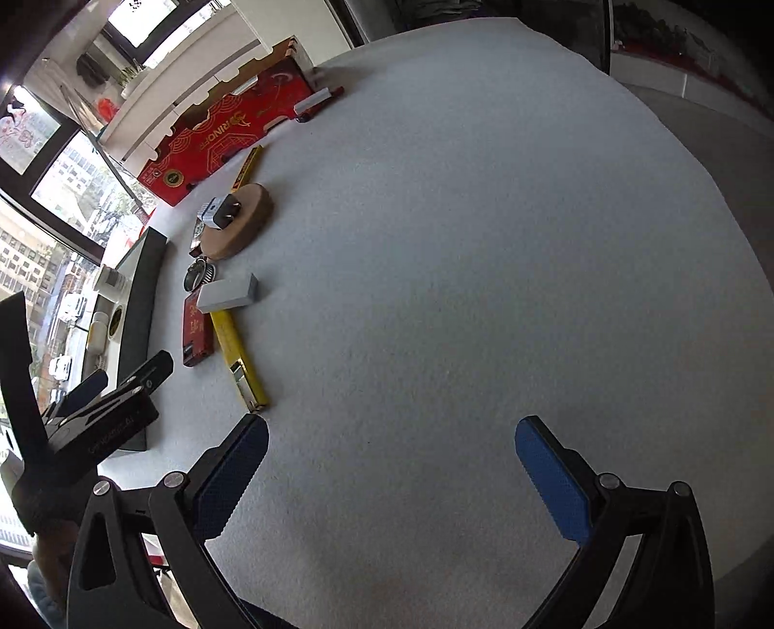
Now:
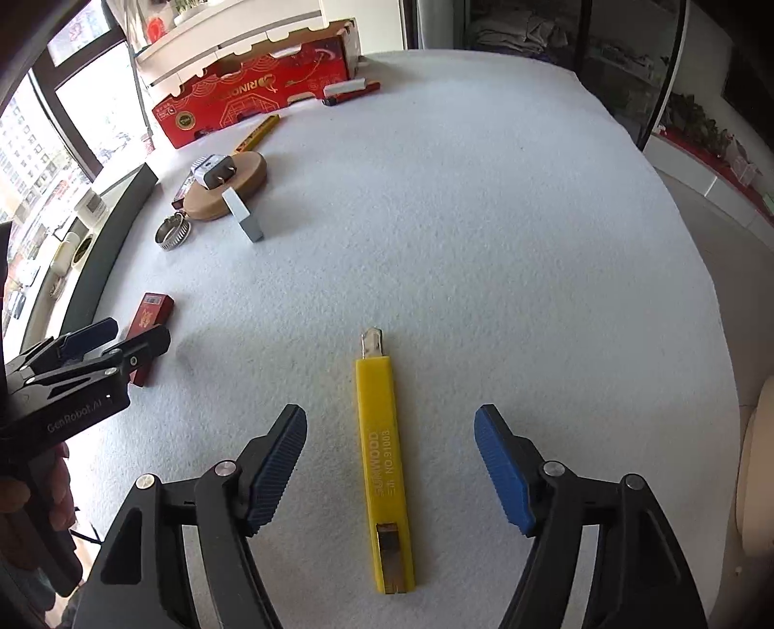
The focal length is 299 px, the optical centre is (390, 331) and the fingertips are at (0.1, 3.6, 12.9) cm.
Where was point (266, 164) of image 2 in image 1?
[267, 191]
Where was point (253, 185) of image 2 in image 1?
[262, 213]
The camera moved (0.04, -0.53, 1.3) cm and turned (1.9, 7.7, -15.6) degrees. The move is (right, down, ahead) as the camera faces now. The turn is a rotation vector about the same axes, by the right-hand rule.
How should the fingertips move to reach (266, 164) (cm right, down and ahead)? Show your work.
Same point in image 1: (267, 191)
Lens distortion: too large to triangulate
Estimated depth ~ 21.6 cm
Right of the camera ~ -10.9 cm
Down from the camera ~ -14.6 cm
Offset = (right, down, depth) - fingertips = (-10.9, -14.6, 21.6) - (0.1, 3.6, 12.9) = (-11.0, -18.2, 8.7) cm
Between the fingers? no
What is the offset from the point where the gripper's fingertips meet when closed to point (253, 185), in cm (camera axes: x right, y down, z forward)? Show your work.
Same point in image 1: (262, 213)
Lens distortion: too large to triangulate
Estimated depth ~ 20.4 cm
Right of the camera ~ -11.2 cm
Down from the camera ~ -11.8 cm
Offset = (right, down, depth) - fingertips = (-11.2, -11.8, 20.4) - (0.1, 3.6, 12.9) = (-11.3, -15.4, 7.5) cm
Between the fingers? no
